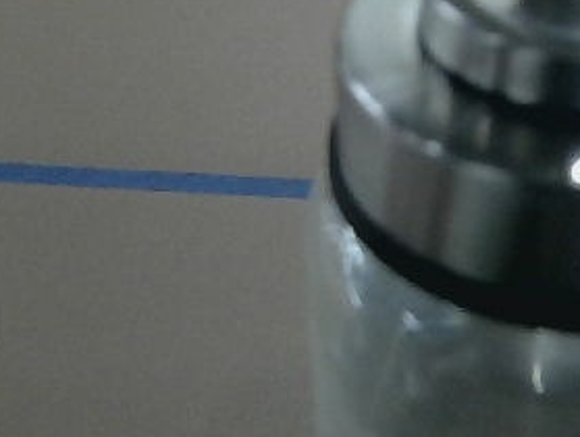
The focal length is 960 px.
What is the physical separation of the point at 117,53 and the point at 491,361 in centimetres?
31.3

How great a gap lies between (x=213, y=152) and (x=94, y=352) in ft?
0.31

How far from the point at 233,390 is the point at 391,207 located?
0.17m

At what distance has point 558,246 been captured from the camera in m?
0.10

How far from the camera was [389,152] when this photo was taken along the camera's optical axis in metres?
0.10

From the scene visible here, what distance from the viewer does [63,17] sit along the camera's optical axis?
42.6cm

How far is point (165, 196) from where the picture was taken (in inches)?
13.21

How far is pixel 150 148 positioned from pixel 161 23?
0.09 m

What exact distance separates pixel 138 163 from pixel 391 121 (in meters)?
0.26

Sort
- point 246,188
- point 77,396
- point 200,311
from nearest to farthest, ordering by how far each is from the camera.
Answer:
1. point 77,396
2. point 200,311
3. point 246,188

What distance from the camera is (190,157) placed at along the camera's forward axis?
0.35 m

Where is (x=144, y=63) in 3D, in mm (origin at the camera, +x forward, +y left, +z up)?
(398, 59, 63)

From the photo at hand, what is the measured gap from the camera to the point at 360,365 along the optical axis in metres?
0.13

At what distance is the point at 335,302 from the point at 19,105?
27.7 cm

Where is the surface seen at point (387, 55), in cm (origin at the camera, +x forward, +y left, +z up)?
(10.7, -1.1, 1.8)

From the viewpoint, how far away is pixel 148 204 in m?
0.33

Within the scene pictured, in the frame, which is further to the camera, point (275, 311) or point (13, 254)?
point (13, 254)

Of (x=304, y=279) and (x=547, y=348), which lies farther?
(x=304, y=279)

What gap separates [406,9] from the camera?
0.11 meters

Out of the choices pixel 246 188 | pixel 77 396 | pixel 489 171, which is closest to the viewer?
pixel 489 171

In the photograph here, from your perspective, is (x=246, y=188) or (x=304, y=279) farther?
(x=246, y=188)

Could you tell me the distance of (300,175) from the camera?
13.43 inches

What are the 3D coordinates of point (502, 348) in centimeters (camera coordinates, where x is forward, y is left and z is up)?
(11.6, -2.6, -1.6)
